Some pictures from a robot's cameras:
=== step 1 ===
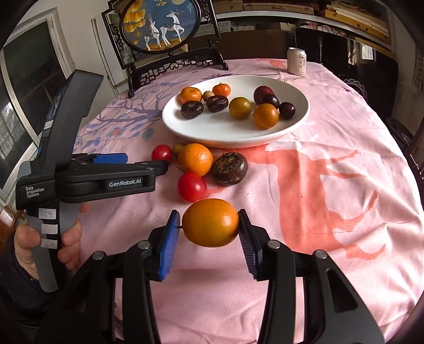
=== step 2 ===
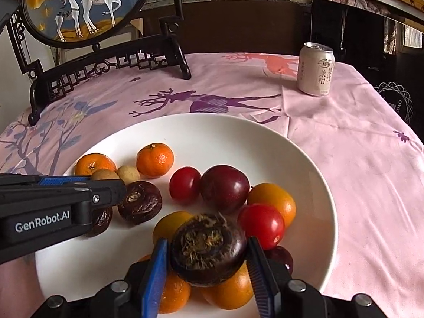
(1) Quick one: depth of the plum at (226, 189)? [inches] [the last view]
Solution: 7
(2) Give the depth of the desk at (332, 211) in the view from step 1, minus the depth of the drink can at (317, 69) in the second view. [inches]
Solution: -7
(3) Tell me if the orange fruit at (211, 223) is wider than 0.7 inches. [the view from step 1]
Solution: yes
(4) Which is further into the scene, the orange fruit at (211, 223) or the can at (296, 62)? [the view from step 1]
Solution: can
